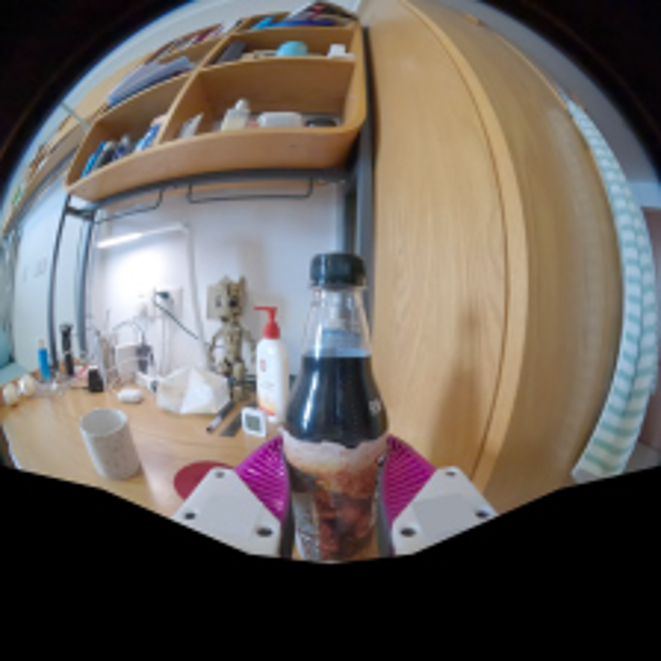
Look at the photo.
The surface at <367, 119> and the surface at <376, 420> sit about 0.59 metres from each other.
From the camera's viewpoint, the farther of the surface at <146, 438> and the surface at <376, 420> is the surface at <146, 438>.
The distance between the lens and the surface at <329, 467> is 0.10 metres.
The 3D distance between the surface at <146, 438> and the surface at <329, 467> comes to 0.37 metres.
